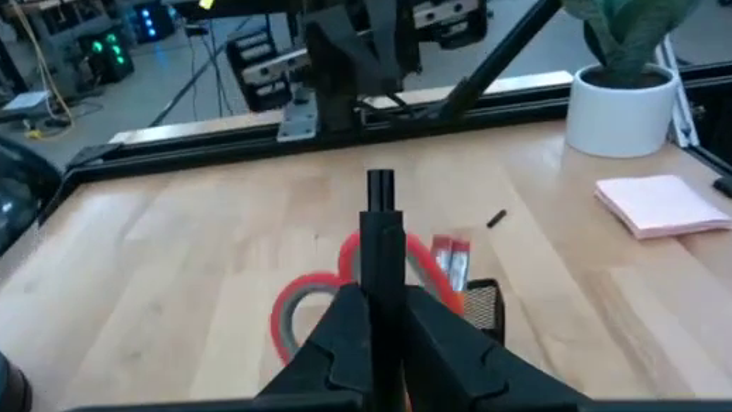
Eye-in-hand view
Q: what depth is point [260, 24] at
A: I'd say 317 mm.
Q: what depth is point [34, 71] at
A: I'd say 3626 mm.
Q: what depth is point [415, 92] at
A: I'd say 681 mm.
Q: what depth is point [356, 203] at
A: I'd say 473 mm.
Q: what depth is point [406, 37] at
A: I'd say 301 mm.
